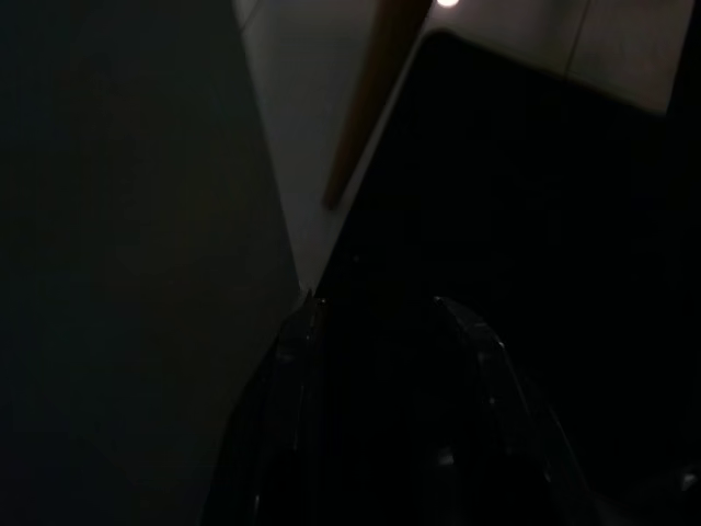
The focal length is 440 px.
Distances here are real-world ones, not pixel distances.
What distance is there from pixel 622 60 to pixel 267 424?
1.004m

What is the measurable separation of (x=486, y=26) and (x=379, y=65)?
49.6cm

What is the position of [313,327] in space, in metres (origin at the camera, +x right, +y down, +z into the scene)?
(-0.008, 0.013, 0.093)

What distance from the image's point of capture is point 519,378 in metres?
0.080

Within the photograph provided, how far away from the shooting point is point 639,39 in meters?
0.828

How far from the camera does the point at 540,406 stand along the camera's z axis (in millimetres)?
76

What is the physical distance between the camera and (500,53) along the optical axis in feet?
2.656

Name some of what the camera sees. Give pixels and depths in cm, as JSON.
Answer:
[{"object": "wooden table leg", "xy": [366, 110], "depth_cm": 52.4}]

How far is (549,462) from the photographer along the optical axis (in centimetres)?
6.5

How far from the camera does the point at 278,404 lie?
0.073 metres

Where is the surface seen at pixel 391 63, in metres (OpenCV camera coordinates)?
(0.041, -0.209, 0.448)

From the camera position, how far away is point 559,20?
831 mm

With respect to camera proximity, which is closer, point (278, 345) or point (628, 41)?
point (278, 345)

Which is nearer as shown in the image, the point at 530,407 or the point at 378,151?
the point at 530,407

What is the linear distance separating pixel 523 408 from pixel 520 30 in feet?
3.065

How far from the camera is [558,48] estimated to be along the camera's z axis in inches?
32.22

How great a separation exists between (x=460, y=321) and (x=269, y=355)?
4.1cm

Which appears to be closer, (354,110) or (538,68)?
(354,110)
